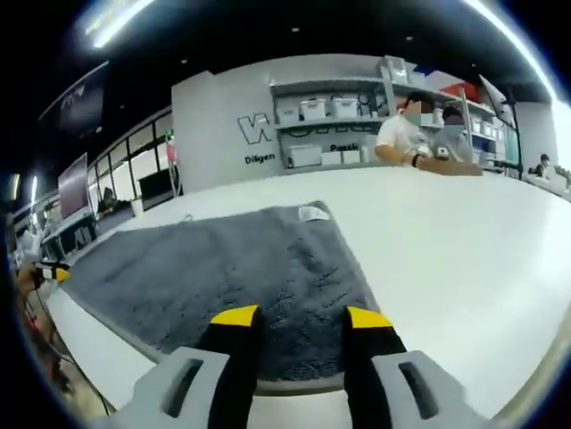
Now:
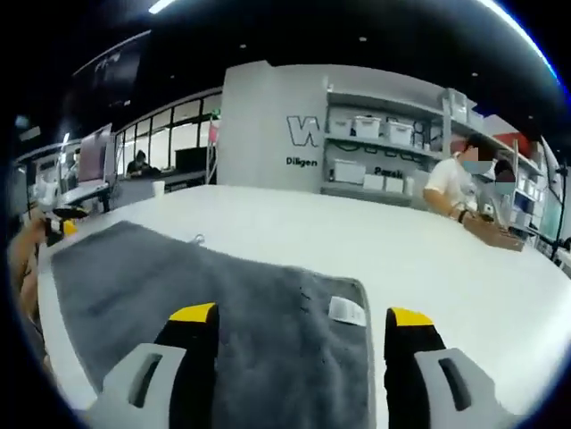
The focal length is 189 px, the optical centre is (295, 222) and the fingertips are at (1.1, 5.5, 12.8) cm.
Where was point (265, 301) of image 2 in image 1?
[252, 229]
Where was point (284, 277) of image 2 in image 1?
[262, 215]
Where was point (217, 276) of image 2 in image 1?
[209, 227]
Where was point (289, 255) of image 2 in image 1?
[263, 206]
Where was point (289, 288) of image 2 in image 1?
[268, 218]
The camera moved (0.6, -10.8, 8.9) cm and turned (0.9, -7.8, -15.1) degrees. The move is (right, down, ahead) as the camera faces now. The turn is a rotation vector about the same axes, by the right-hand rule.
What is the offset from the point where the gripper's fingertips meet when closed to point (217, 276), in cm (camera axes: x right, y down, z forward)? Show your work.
Match in image 1: (209, 227)
Lens distortion: too large to triangulate
Depth by eye: about 27.3 cm
Right of the camera: about -12.4 cm
Down from the camera: about 8.6 cm
From the fingertips = (right, down, depth) - fingertips = (-12.4, 8.6, 27.3) - (1.1, 5.5, 12.8) = (-13.5, 3.1, 14.5) cm
Between the fingers? no
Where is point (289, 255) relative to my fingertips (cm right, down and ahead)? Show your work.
Match in image 1: (263, 206)
Lens distortion: small
Without the rotation = (263, 206) rotated by (-0.9, 7.8, 15.1) degrees = (294, 205)
Parallax in y = 205 - 255 = -50 px
Pixels from centre = 205 - 222 = -17 px
Depth = (focal length * move down - pixels from centre * move ahead) / parallax = (189 * (-10.8) - (-17) * 8.9) / (-50) = (-2041.2 - (-151.3)) / (-50) = -1889.9 / (-50) = 37.8 cm
Right of the camera = (x - centre x) * depth / focal length = (289 - 295) * 37.8 / 189 = -1.2 cm
Down from the camera = (y - centre y) * depth / focal length = (255 - 222) * 37.8 / 189 = 6.6 cm
From the fingertips = (right, down, depth) - fingertips = (-1.2, 6.6, 37.8) - (1.1, 5.5, 12.8) = (-2.3, 1.1, 25.0) cm
Between the fingers? no
